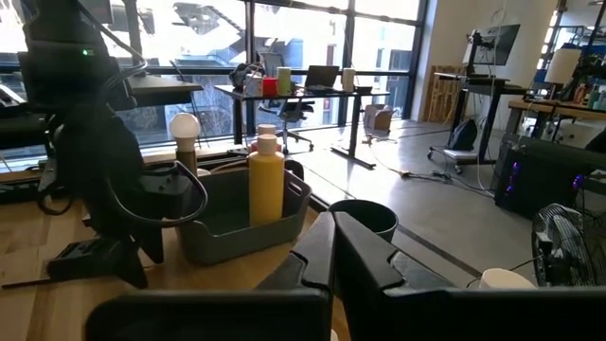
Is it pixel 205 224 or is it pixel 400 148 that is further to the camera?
pixel 400 148

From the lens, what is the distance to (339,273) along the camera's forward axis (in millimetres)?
90

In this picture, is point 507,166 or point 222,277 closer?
point 222,277

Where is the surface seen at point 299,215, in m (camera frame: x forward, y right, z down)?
(0.465, -0.014, 0.069)

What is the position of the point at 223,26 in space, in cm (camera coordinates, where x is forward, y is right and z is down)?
(334.9, -93.8, -157.8)

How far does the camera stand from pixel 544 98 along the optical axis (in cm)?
255.3

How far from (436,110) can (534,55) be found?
157.5 centimetres

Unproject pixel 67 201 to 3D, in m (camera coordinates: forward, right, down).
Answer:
(0.556, -0.443, 0.058)

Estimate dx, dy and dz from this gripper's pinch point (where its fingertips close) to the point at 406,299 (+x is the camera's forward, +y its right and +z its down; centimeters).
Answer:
(-6.0, 0.5, 0.3)

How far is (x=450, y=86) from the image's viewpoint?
5.398 meters

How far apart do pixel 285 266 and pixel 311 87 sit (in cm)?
287.0

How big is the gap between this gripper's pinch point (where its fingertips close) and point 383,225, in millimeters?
277

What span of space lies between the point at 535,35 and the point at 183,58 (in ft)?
16.417

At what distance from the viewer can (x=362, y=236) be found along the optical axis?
0.275 ft

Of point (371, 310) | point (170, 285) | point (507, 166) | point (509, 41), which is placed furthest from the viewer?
point (509, 41)

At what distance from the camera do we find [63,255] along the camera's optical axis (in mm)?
284

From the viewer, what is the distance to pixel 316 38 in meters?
3.961

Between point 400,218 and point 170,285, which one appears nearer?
point 170,285

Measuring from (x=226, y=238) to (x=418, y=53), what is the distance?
5526 mm

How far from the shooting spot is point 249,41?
3.501m

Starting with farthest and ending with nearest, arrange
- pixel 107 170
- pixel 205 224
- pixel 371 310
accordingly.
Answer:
pixel 205 224 → pixel 107 170 → pixel 371 310

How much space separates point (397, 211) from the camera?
2.390 m

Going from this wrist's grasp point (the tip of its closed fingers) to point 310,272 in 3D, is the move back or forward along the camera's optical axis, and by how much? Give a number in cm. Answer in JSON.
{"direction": "back", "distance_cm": 4.5}

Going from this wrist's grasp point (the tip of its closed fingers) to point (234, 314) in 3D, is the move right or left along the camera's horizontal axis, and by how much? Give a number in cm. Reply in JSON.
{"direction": "left", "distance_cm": 1.9}

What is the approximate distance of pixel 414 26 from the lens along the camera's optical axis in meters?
4.937

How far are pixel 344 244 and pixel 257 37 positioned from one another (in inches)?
151.16

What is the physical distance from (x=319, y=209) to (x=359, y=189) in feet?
7.191
